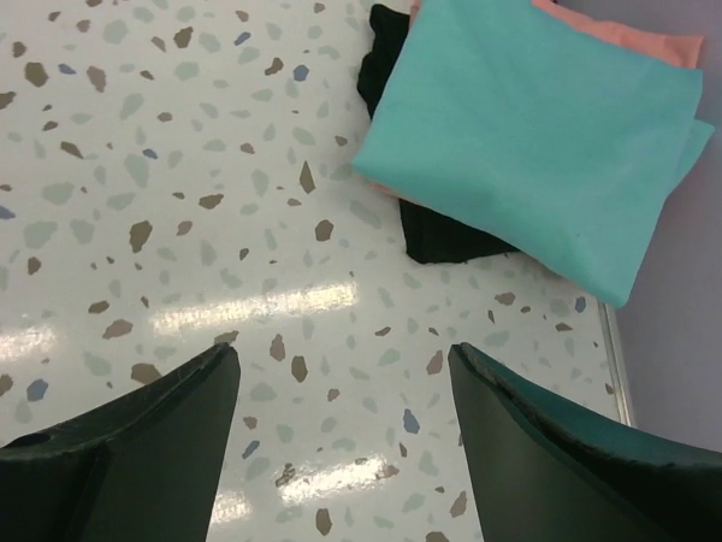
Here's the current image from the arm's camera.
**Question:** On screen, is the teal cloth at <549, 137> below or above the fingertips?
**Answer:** The teal cloth at <549, 137> appears above the fingertips in the image.

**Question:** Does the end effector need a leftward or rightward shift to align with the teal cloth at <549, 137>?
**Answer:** Should be right.

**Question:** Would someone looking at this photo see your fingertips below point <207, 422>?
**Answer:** No.

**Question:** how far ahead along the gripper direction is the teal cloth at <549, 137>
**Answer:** Close to 0.233 metres.

